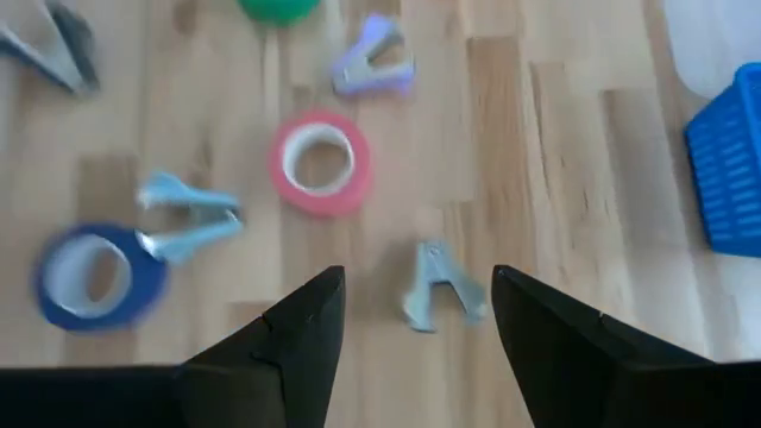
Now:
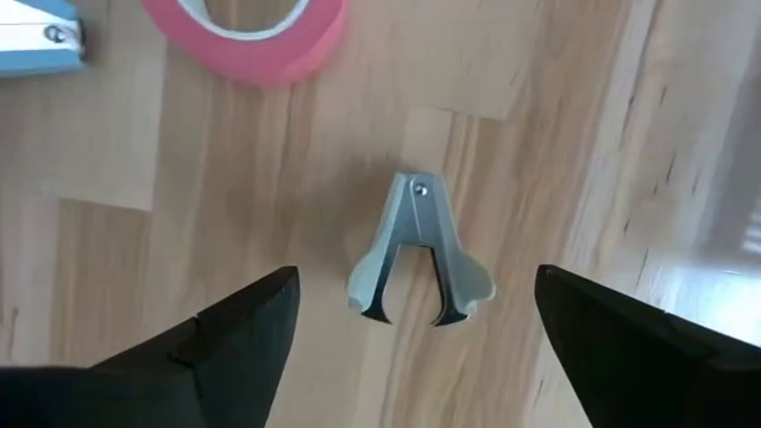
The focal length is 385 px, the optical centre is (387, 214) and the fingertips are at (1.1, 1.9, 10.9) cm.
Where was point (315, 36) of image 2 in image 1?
[360, 181]
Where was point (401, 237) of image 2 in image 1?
[429, 279]
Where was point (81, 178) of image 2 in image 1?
[239, 289]
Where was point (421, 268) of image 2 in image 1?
[450, 300]
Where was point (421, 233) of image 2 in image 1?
[442, 275]
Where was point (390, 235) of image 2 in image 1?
[423, 280]
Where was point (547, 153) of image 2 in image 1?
[505, 213]
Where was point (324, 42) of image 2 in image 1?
[365, 183]
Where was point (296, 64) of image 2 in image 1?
[352, 198]
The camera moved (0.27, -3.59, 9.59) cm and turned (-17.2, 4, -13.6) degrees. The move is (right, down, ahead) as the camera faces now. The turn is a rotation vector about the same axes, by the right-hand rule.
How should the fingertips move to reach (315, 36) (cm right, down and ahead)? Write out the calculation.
Same point in image 1: (360, 181)
Lens distortion: small
Corrected for the turn = (360, 181) rotated by (17.2, -4, 13.6) degrees = (354, 49)
Shift in x = 354 − 315 = 39 px
Pixels from centre = 354 − 387 = -33 px
Depth = (focal length × move right − pixels from centre × move ahead) / shift = (385 × 0.27 − (-33) × 9.59) / 39 = (103.95 − (-316.47)) / 39 = 420.42 / 39 = 10.8 cm
Right of the camera = (x − centre x) × depth / focal length = (315 − 387) × 10.8 / 385 = -2.0 cm
Down from the camera = (y − centre y) × depth / focal length = (36 − 214) × 10.8 / 385 = -5.0 cm
From the fingertips = (right, down, depth) − fingertips = (-2.0, -5.0, 10.8) − (1.1, 1.9, 10.9) = (-3.1, -6.9, -0.1) cm
Is that point where the fingertips would close? no
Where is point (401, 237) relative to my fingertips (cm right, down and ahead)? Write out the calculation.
Same point in image 1: (429, 279)
Lens distortion: small
Corrected for the turn = (429, 279) rotated by (17.2, -4, 13.6) degrees = (399, 168)
Shift in y = 168 − 237 = -69 px
Pixels from centre = 168 − 214 = -46 px
Depth = (focal length × move down − pixels from centre × move ahead) / shift = (385 × (-3.59) − (-46) × 9.59) / (-69) = (-1382.15 − (-441.14)) / (-69) = -941.01 / (-69) = 13.6 cm
Right of the camera = (x − centre x) × depth / focal length = (401 − 387) × 13.6 / 385 = 0.5 cm
Down from the camera = (y − centre y) × depth / focal length = (237 − 214) × 13.6 / 385 = 0.8 cm
From the fingertips = (right, down, depth) − fingertips = (0.5, 0.8, 13.6) − (1.1, 1.9, 10.9) = (-0.6, -1.1, 2.7) cm
Is that point where the fingertips would close? no
